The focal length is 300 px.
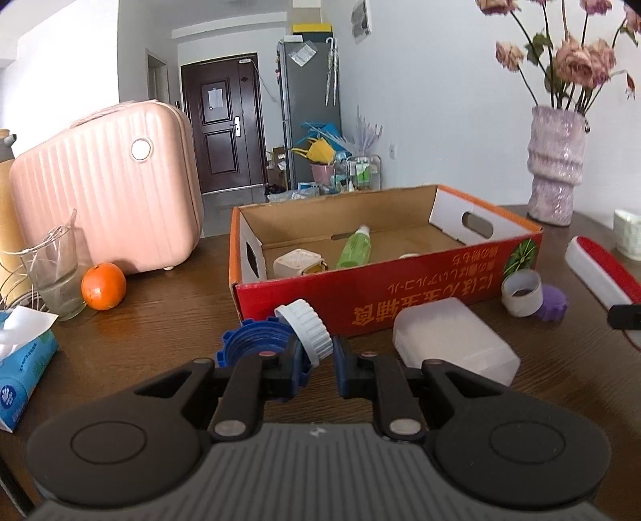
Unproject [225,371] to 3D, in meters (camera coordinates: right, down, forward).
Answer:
(-0.031, 0.035, 0.092)

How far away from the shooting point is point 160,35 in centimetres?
251.0

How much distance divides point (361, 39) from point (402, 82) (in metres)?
0.758

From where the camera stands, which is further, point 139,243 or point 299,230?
point 299,230

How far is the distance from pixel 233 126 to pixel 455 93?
3845 millimetres

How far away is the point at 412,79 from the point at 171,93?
341.7 cm

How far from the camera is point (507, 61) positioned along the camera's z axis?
40.3cm

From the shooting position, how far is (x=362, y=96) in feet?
6.668

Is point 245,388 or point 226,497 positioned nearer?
point 226,497

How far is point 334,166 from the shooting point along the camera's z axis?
2201 mm

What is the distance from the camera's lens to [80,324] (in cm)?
28.3

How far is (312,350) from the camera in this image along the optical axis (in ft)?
0.427

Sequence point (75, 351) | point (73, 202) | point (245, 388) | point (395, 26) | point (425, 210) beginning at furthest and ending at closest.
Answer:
point (395, 26)
point (425, 210)
point (73, 202)
point (75, 351)
point (245, 388)

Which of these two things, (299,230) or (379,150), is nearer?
(299,230)

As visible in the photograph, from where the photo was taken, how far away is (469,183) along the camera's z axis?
1.081 meters

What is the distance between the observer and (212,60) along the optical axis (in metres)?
3.495

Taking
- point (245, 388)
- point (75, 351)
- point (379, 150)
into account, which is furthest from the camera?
point (379, 150)

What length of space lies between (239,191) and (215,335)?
4404 millimetres

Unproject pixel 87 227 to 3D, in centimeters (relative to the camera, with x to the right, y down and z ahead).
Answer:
(-32.2, -5.5, 32.2)

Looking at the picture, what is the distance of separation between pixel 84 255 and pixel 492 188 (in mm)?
1188

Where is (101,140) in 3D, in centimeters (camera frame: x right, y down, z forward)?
(-27.5, -16.0, 27.9)

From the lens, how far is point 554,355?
0.198m

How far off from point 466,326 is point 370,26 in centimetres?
218.4
